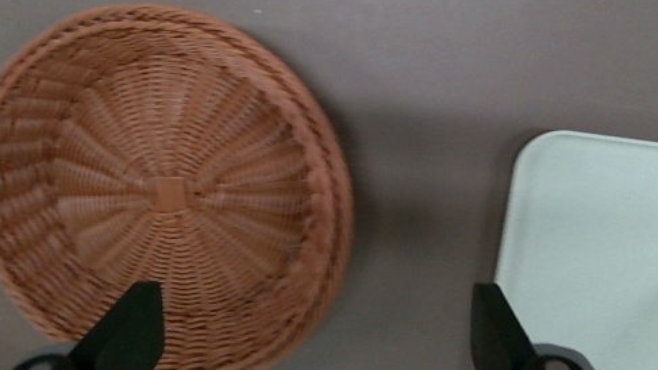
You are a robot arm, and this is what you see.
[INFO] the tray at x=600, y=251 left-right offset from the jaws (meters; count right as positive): +0.201
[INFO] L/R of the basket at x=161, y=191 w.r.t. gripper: left
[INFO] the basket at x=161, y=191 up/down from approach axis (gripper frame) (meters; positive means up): -0.046
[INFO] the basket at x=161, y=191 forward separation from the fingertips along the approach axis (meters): 0.256
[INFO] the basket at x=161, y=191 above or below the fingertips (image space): above
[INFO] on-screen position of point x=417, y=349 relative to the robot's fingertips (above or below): below
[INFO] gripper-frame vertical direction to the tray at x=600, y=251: down
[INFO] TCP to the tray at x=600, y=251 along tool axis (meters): 0.231
